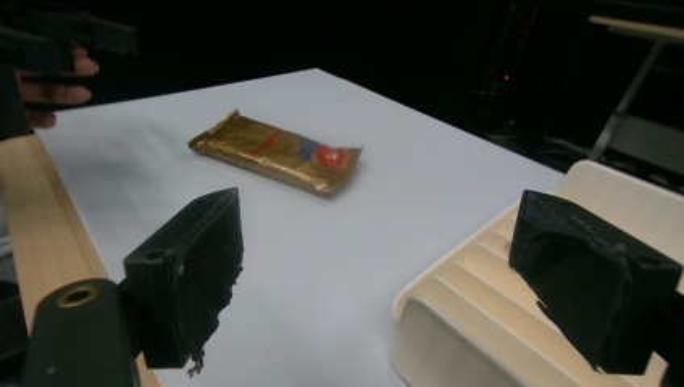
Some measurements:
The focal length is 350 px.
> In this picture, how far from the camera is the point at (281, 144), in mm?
Roughly 424 mm from the viewpoint.
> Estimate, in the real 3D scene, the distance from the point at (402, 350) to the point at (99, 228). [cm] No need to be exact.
roughly 29 cm
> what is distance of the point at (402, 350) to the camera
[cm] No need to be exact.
I'd say 20 cm.
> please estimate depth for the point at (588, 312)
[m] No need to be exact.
Estimated at 0.07 m.
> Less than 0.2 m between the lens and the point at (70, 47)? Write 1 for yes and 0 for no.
0
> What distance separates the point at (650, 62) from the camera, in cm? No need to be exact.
Estimated at 133 cm.
